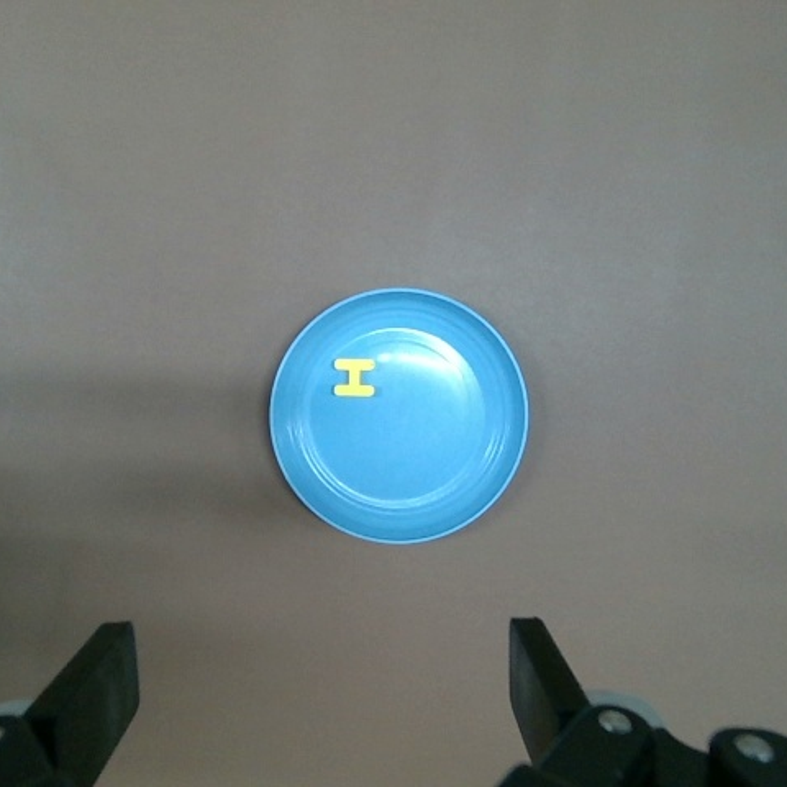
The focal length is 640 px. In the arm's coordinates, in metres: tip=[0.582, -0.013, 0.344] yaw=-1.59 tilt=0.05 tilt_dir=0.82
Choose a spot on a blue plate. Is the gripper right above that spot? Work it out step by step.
Blue plate: pixel (428, 451)
Spot straight below the gripper: (363, 434)
Gap right in the image ≈ 0.052 m
Gap up in the image ≈ -0.014 m
Image right, in the arm's axes = (cos(yaw), sin(yaw)) = (cos(-1.59), sin(-1.59)) = (-0.019, -1.000)
Image up, in the arm's axes = (-sin(yaw), cos(yaw)) = (1.000, -0.019)
Move = gap right × image right + gap up × image up = 0.052 × (-0.019, -1.000) + (-0.014) × (1.000, -0.019) = (-0.015, -0.052) m
Target = tip + move = (0.582, -0.013) + (-0.015, -0.052) = (0.567, -0.065) m
Distance to move = √((-0.015)² + (-0.052)²) = 0.054 m
Lined up (within 0.02 m)? 0.054 ≥ 0.02, so no
